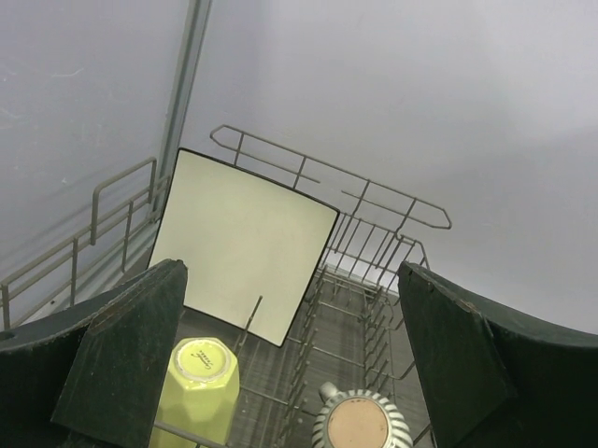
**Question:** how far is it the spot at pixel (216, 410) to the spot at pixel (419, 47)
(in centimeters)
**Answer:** 62.7cm

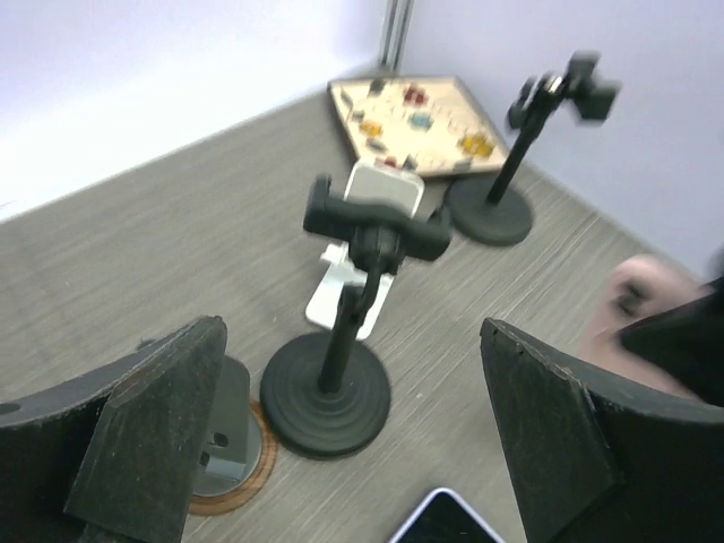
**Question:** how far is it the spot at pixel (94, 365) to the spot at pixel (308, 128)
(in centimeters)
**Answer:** 38.6cm

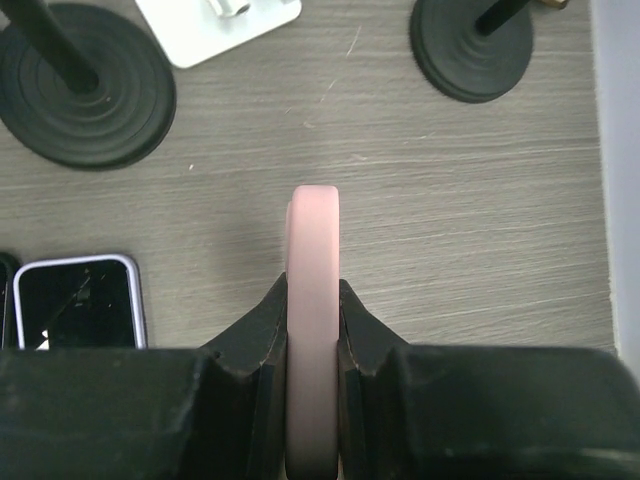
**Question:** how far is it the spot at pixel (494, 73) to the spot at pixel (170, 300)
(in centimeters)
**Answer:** 31.5cm

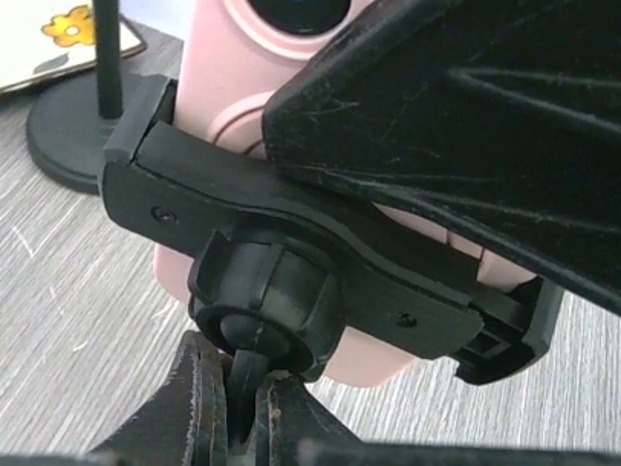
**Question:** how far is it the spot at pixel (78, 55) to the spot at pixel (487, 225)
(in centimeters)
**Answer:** 41.7cm

